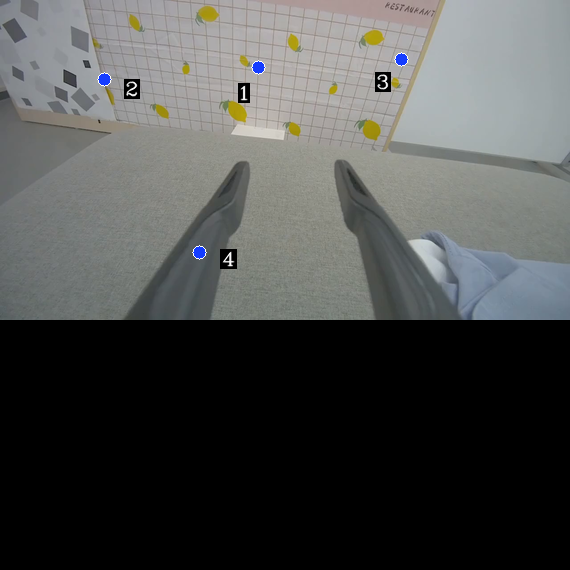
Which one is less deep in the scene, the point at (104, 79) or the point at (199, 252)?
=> Between the point at (199, 252) and the point at (104, 79), the nearer to the camera turns out to be the point at (199, 252).
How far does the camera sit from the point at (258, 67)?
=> The estimated depth of the point at (258, 67) from the camera is 0.821 m.
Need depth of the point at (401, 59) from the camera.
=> The picture puts the point at (401, 59) at a depth of 0.781 m.
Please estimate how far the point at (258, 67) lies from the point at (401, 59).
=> Measured point to point, the point at (258, 67) and the point at (401, 59) are 0.524 m apart.
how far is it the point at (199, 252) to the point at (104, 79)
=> Taking depth into account, the point at (199, 252) and the point at (104, 79) are 1.141 m apart.
